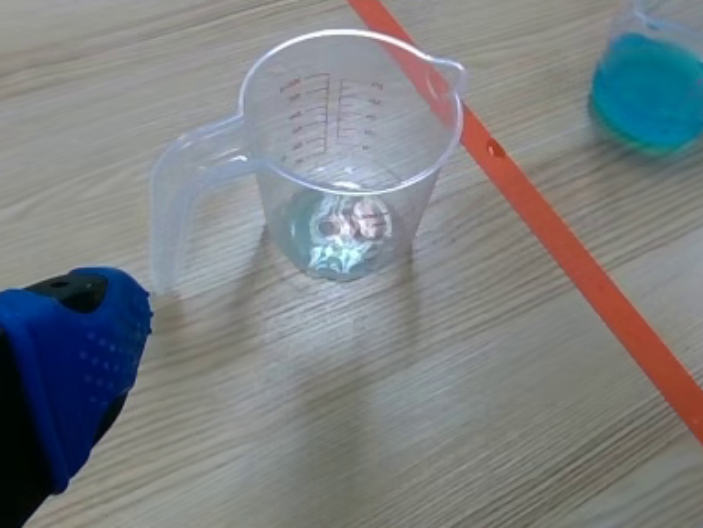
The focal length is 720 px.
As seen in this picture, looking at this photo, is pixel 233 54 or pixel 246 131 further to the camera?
pixel 233 54

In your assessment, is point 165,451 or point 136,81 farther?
point 136,81

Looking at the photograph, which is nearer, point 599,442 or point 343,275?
point 599,442

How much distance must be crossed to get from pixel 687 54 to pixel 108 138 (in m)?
0.308

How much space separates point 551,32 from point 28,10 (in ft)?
1.088

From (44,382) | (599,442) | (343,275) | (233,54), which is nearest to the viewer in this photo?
(44,382)

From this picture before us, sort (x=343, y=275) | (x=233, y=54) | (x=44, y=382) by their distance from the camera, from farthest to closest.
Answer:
(x=233, y=54), (x=343, y=275), (x=44, y=382)

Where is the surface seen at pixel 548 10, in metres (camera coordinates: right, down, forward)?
(0.135, -0.174, 0.488)

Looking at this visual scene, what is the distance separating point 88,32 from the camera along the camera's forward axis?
436 mm

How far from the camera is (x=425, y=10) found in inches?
18.75

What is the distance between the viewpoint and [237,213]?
37.2cm

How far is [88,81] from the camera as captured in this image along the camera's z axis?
0.414 metres

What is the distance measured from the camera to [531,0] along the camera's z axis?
0.493 meters

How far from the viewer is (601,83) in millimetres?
424

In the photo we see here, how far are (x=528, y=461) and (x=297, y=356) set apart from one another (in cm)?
11.3

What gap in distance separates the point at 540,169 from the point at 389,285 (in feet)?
0.397

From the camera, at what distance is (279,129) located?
0.345m

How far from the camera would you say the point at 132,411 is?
0.310 m

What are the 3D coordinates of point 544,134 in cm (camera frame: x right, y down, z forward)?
(11.4, -7.6, 42.2)

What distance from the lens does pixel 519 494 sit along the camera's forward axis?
11.97 inches

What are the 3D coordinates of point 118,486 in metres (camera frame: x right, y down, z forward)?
(-0.094, 0.090, 0.293)

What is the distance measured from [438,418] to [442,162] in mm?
114

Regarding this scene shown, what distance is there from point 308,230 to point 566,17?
28.4 centimetres
